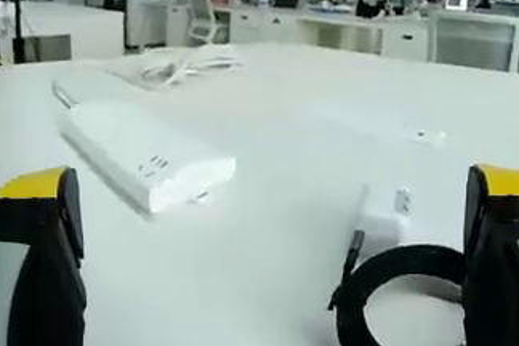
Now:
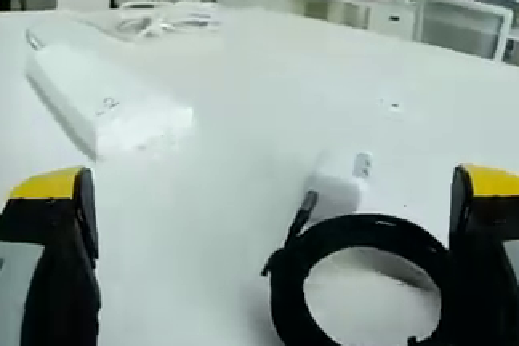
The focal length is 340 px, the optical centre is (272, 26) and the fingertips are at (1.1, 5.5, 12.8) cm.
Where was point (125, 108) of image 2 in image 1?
[173, 165]
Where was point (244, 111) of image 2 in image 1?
[281, 155]
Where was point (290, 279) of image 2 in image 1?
[352, 309]
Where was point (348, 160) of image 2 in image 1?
[388, 198]
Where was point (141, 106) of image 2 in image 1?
[186, 161]
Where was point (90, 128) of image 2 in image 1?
[141, 189]
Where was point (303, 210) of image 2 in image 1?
[353, 249]
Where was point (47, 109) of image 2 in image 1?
[90, 168]
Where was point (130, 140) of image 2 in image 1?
[180, 195]
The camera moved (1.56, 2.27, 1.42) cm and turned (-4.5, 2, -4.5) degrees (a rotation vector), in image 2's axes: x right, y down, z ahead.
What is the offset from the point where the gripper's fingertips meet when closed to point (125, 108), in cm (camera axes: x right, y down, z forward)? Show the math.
Match in image 1: (173, 165)
Lens distortion: too large to triangulate
Depth by eye ≈ 23.4 cm
Right of the camera ≈ -11.1 cm
Down from the camera ≈ 6.2 cm
Offset = (right, down, depth) - fingertips = (-11.1, 6.2, 23.4) - (1.1, 5.5, 12.8) = (-12.2, 0.7, 10.6) cm
Between the fingers? no
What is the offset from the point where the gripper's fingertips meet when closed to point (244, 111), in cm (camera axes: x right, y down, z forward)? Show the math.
Match in image 1: (281, 155)
Lens distortion: too large to triangulate
Depth by eye ≈ 33.8 cm
Right of the camera ≈ -2.9 cm
Down from the camera ≈ 8.7 cm
Offset = (right, down, depth) - fingertips = (-2.9, 8.7, 33.8) - (1.1, 5.5, 12.8) = (-4.0, 3.2, 21.0) cm
Between the fingers? no
